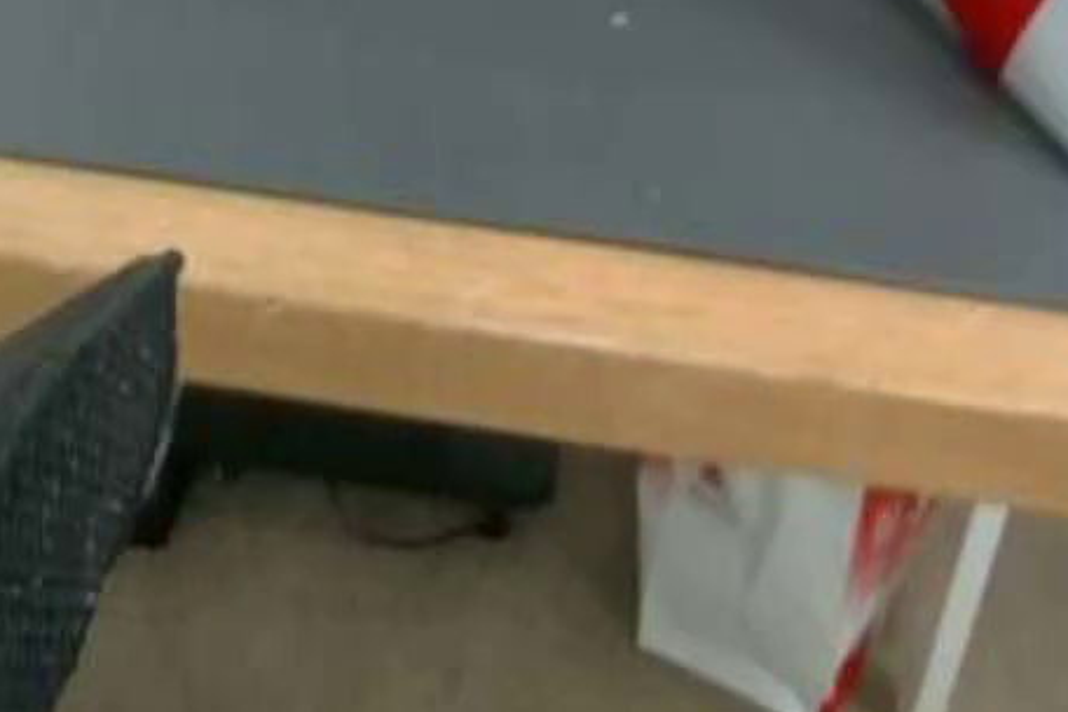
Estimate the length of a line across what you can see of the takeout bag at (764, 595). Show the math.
Physical size ≈ 23.9 cm
Edges: (641, 573), (876, 616)
Apparent size = √((876 − 641)² + (616 − 573)²) = 239 px
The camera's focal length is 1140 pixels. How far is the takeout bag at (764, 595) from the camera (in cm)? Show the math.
Depth = focal length × physical size ÷ apparent size = 1140 × 23.9 ÷ 239 = 114.0 cm
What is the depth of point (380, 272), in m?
0.269
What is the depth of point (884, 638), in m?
1.204
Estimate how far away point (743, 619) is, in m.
1.161
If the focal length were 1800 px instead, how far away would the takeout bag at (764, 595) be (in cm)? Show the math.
Depth = focal length × physical size ÷ apparent size = 1800 × 23.9 ÷ 239 = 180.0 cm
